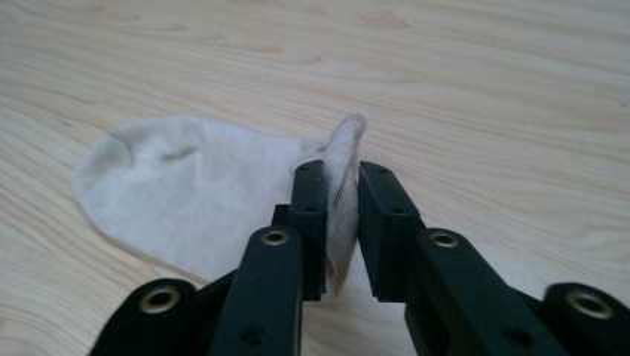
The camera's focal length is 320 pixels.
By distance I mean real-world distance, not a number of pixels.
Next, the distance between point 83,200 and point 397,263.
0.166 m
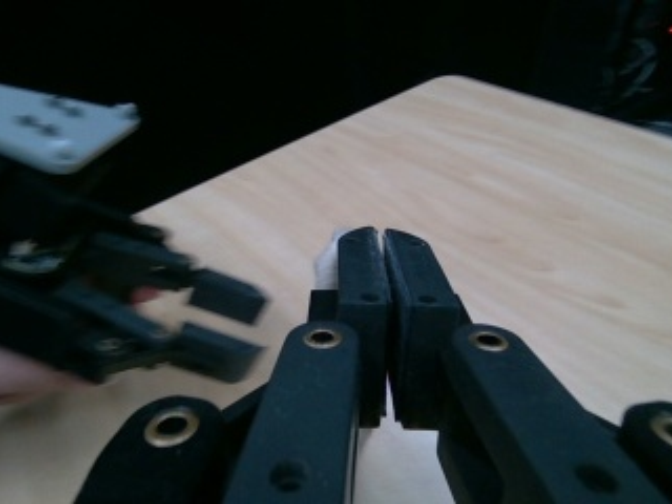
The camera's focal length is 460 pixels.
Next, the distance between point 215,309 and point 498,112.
0.387 m
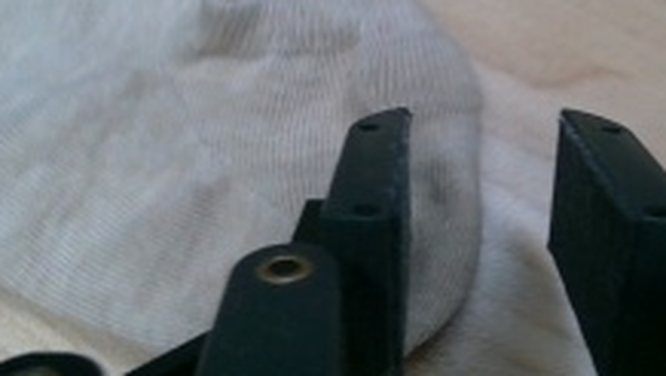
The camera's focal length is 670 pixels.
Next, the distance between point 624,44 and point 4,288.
0.122 m
